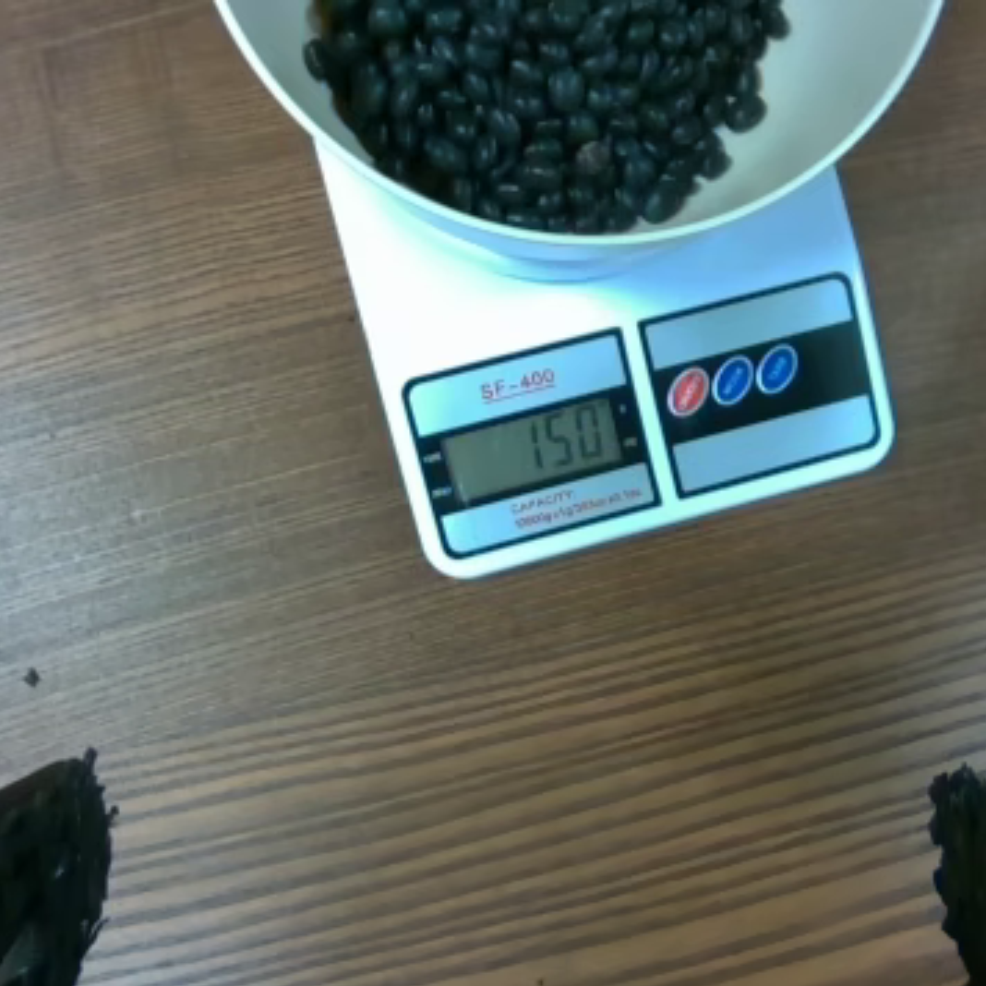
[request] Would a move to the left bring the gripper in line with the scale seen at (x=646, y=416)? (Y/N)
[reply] N
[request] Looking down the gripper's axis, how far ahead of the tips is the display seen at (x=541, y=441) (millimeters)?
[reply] Approx. 180 mm.
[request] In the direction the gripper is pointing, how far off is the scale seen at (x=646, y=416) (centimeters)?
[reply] Looks like 18.6 cm.
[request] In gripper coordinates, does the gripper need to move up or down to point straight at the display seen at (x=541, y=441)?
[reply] Move down.
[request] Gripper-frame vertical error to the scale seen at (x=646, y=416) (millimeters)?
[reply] Move 25 mm down.
